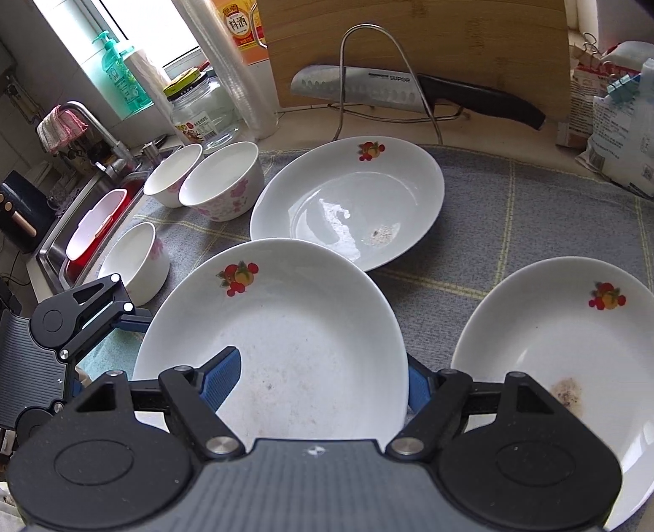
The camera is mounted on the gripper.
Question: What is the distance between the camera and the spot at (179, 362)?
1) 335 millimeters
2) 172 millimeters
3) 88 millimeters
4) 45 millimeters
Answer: 2)

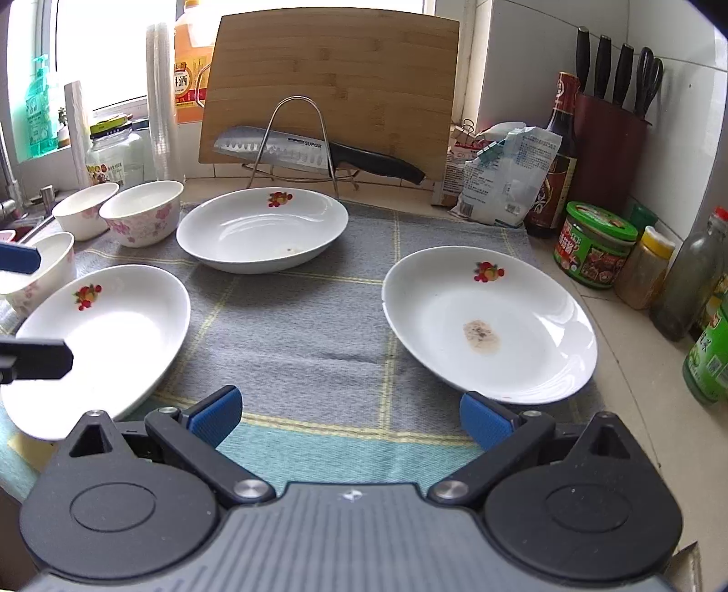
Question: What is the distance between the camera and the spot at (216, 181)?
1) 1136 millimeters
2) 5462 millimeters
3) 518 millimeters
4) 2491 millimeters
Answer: 3)

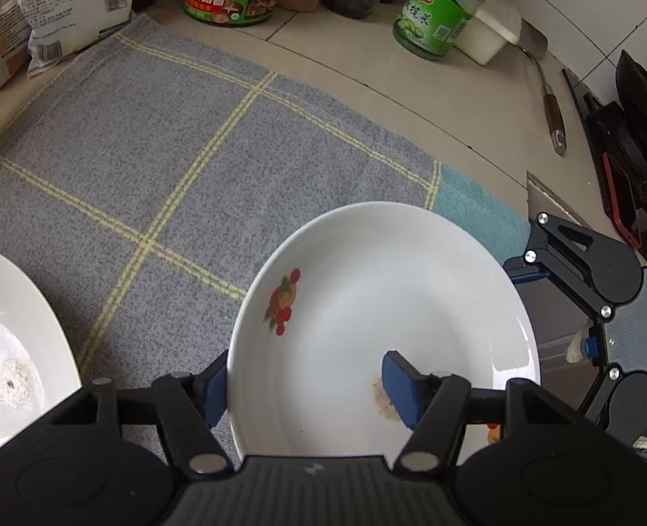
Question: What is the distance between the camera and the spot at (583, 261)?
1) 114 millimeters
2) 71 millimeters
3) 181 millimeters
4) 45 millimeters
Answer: 3)

